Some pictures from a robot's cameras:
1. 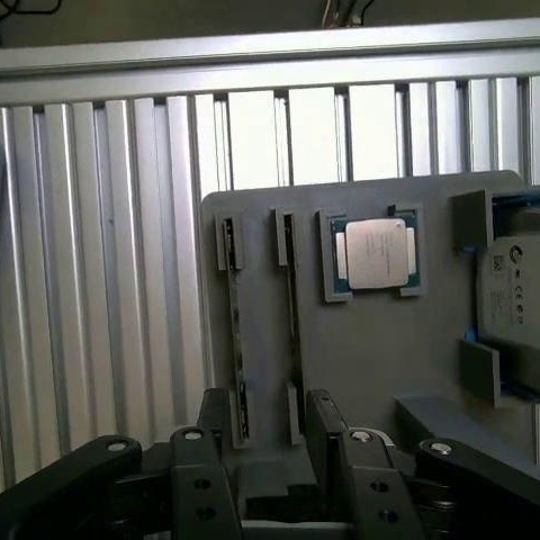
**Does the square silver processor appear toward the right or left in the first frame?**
right

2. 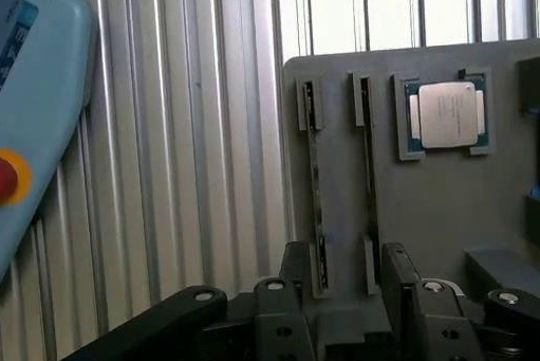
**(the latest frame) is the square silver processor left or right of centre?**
right

